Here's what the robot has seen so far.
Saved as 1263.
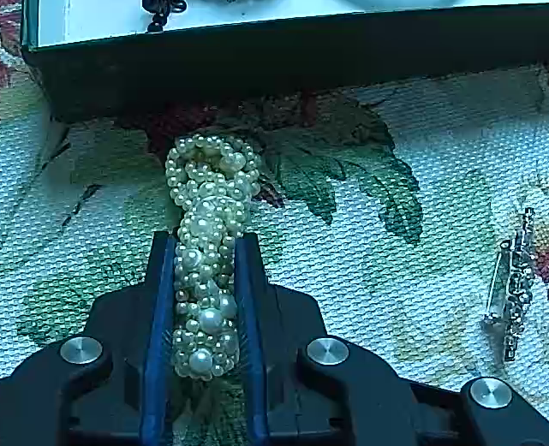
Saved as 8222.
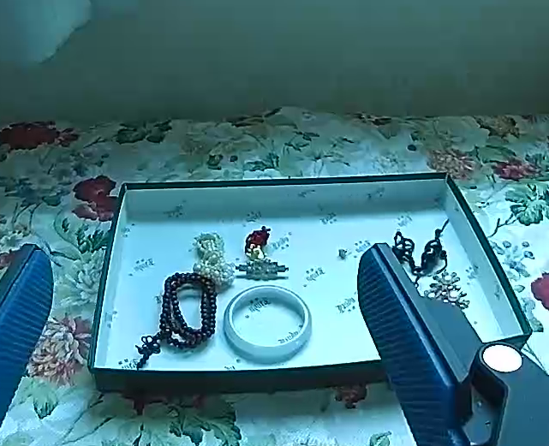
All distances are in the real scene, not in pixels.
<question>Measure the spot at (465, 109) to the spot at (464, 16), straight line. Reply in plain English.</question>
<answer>Straight-line distance, the spot at (465, 109) to the spot at (464, 16): 0.158 m.</answer>
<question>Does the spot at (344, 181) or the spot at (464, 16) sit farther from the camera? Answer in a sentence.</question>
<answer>Between the spot at (344, 181) and the spot at (464, 16), the more distant from the lens is the spot at (464, 16).</answer>
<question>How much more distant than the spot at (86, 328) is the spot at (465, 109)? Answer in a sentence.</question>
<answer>The extra depth of the spot at (465, 109) over the spot at (86, 328) is 0.398 m.</answer>
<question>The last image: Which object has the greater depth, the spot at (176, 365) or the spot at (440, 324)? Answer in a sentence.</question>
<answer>Between the spot at (176, 365) and the spot at (440, 324), the more distant from the lens is the spot at (176, 365).</answer>
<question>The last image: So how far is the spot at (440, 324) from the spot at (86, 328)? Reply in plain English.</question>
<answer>Straight-line distance, the spot at (440, 324) to the spot at (86, 328): 0.370 m.</answer>
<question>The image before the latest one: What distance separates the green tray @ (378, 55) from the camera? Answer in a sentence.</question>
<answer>The green tray @ (378, 55) appears at a camera distance of 0.147 m.</answer>
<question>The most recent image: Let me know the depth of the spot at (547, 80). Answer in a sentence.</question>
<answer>The spot at (547, 80) has a depth from the camera of 0.794 m.</answer>
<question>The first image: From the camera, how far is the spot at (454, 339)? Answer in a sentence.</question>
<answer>The estimated depth of the spot at (454, 339) from the camera is 0.138 m.</answer>
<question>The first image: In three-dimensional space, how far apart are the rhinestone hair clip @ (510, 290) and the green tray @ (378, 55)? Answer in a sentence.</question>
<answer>The distance of the rhinestone hair clip @ (510, 290) from the green tray @ (378, 55) is about 0.077 m.</answer>
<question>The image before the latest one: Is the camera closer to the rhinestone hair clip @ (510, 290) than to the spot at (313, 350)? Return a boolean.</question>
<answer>False</answer>
